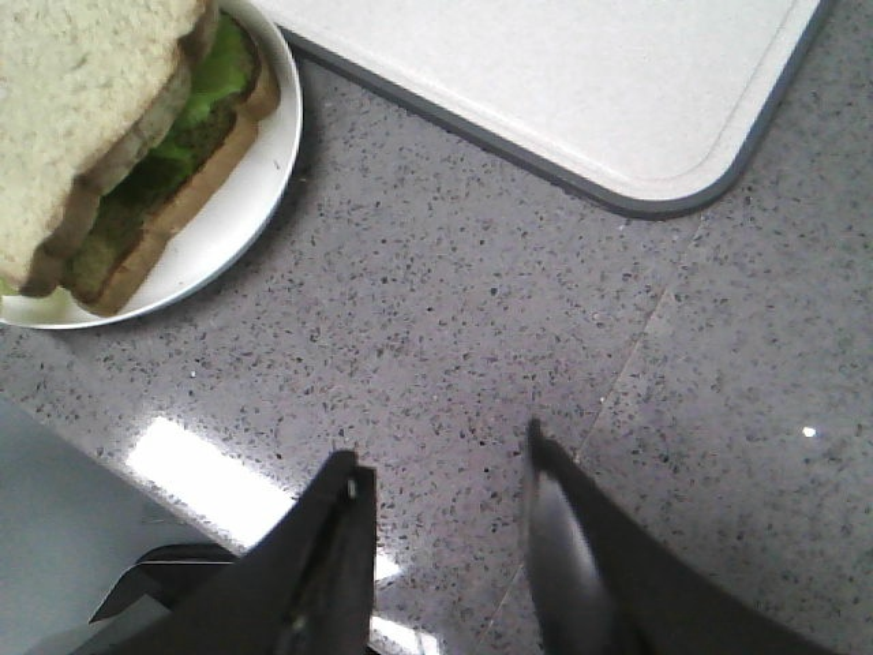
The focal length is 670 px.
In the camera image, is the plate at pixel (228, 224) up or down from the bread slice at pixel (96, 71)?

down

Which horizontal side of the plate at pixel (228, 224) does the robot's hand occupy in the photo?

right

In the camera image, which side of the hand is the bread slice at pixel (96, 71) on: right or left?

left

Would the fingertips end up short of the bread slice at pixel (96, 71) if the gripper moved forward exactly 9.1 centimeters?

Yep.

